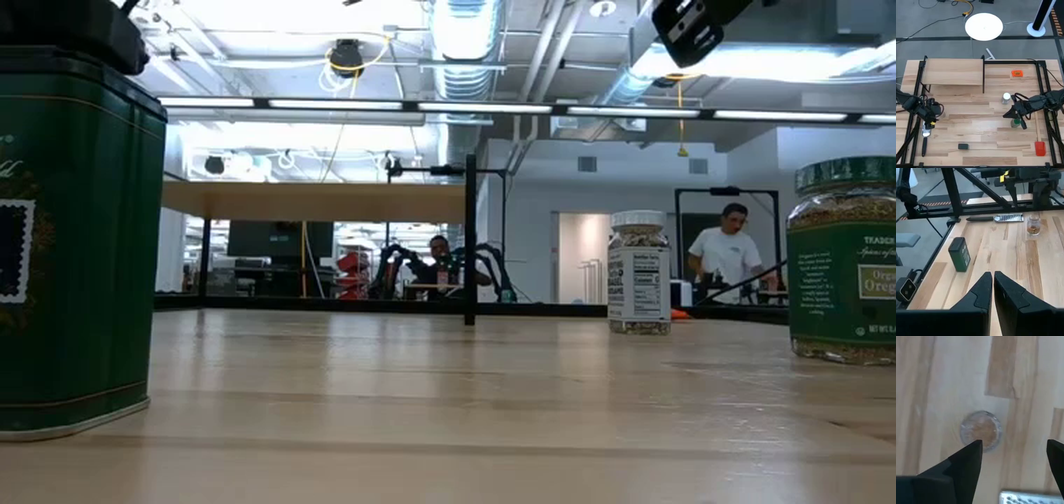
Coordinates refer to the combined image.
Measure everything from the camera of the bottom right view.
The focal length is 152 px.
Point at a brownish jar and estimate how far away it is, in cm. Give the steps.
Location: (981, 431)
Opposite edges: (961, 422), (1000, 437)
Apparent size = sqrt((1000 - 961)**2 + (437 - 422)**2) = 42 px
Actual size ~ 5.2 cm
Depth = focal length * actual size / apparent size = 152 * 5.2 / 42 = 18.8 cm
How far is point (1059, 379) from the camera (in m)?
0.193
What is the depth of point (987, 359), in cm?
18.9
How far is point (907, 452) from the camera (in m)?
0.183
